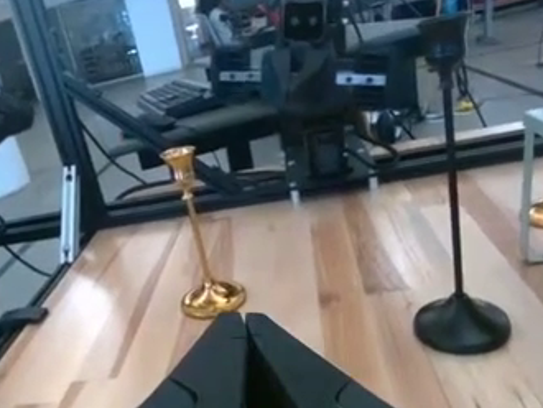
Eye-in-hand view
[INFO] fingertip-to-gold candle stick holder @ x=216, y=296 distance: 17 inches.
[INFO] the gold stem @ x=198, y=239 depth: 21 inches.
